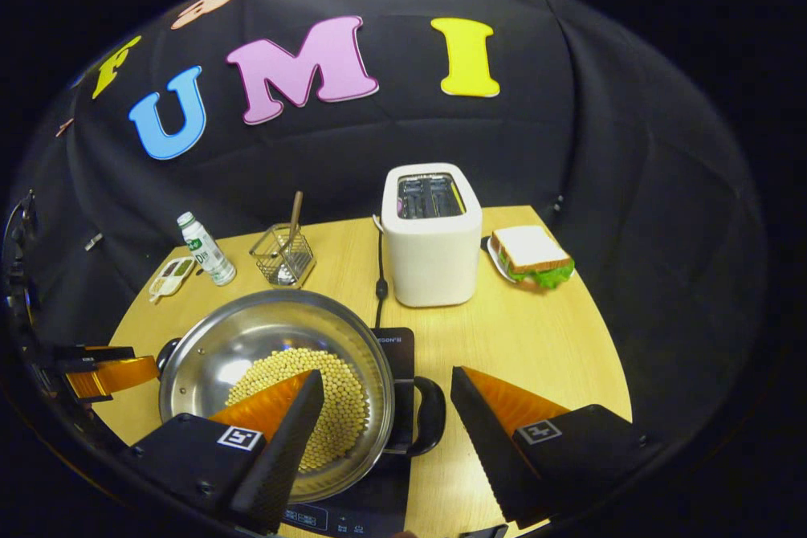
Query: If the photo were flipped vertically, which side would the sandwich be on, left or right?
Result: Right.
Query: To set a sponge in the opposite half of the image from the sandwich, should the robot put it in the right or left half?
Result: Left.
